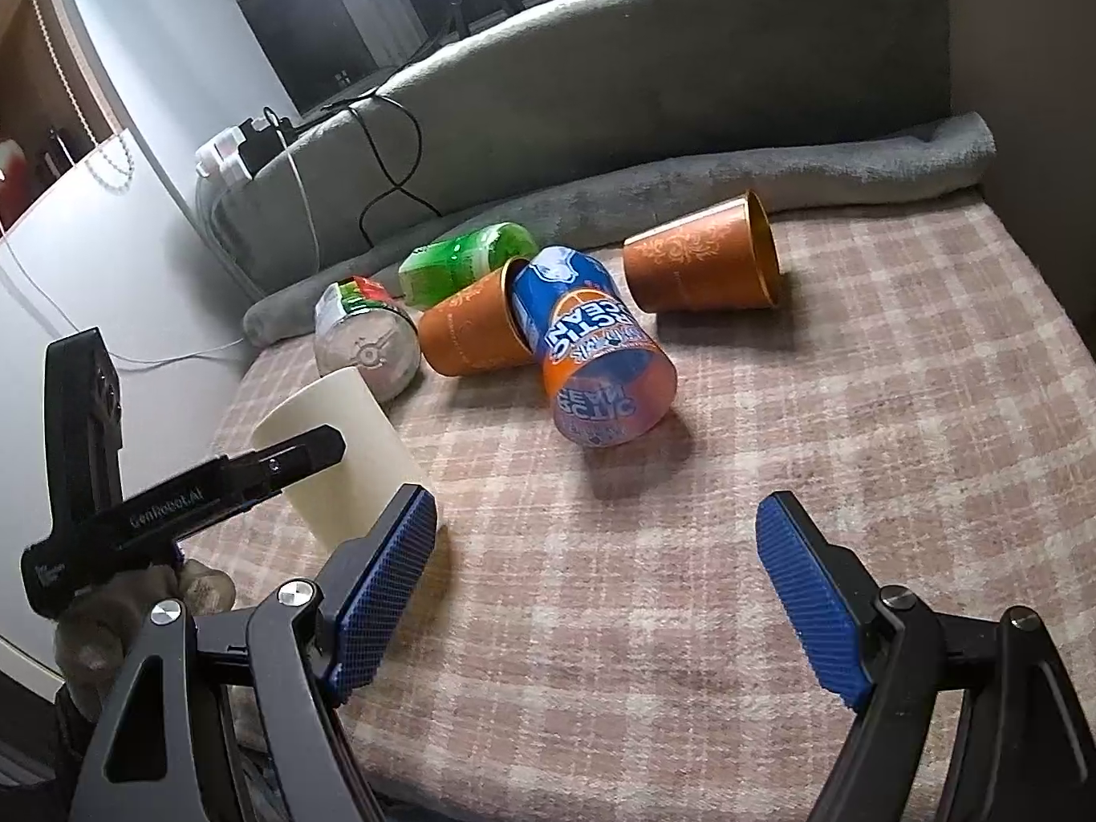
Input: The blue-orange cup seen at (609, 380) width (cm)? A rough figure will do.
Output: Approximately 5 cm
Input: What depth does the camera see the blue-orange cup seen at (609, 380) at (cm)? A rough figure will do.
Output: Approximately 23 cm
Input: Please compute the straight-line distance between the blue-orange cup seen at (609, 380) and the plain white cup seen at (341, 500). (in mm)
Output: Approximately 142 mm
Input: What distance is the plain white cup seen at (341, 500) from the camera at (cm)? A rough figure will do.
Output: Approximately 21 cm
